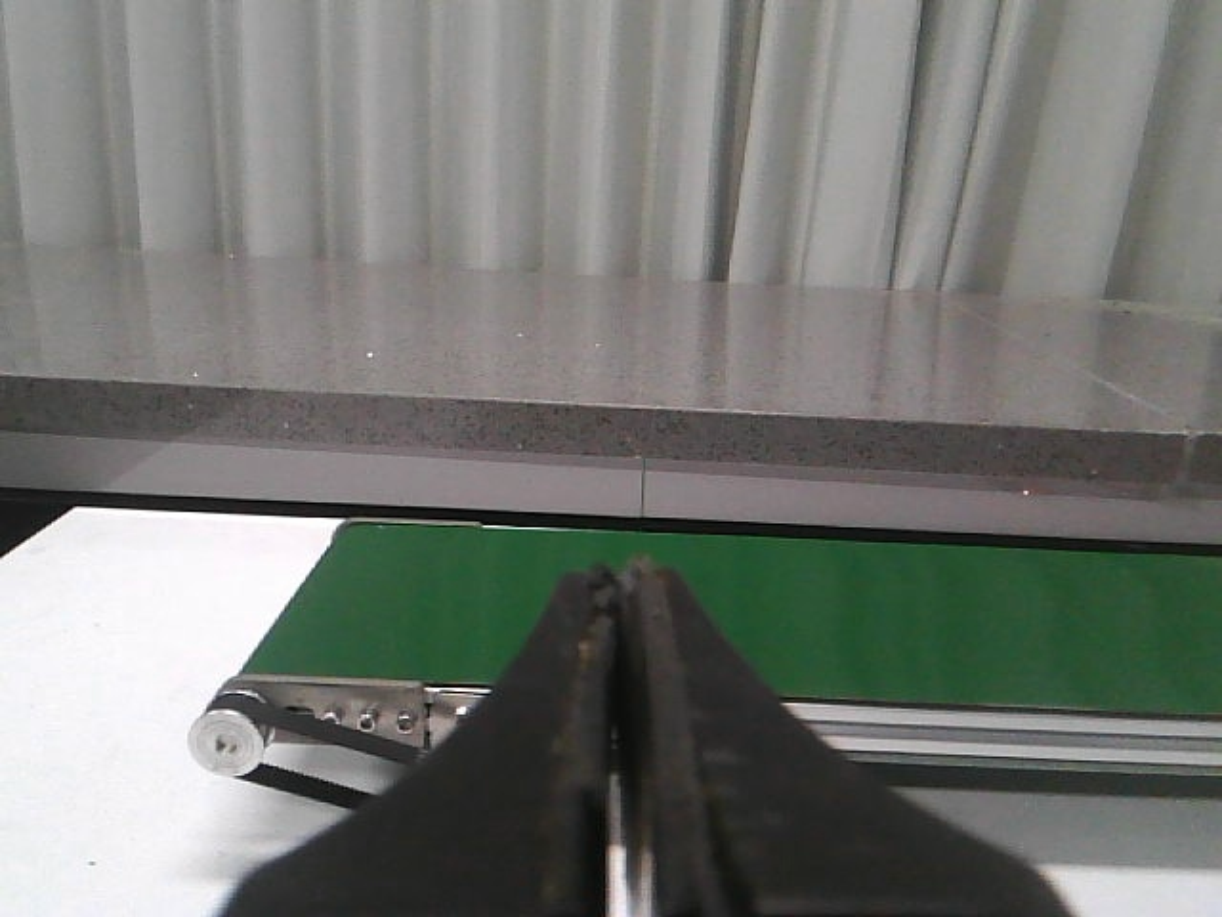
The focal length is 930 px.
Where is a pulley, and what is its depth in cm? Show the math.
Pixel: (230, 738)
Endpoints: (189, 729), (263, 757)
Size in the image = √((263 - 189)² + (757 - 729)²) = 79 px
True size ≈ 2.8 cm
Depth = focal length · true size / size in the image = 930 · 2.8 / 79 = 33.0 cm
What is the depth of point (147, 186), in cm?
124.4
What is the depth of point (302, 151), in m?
1.24
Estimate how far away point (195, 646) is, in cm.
51.9
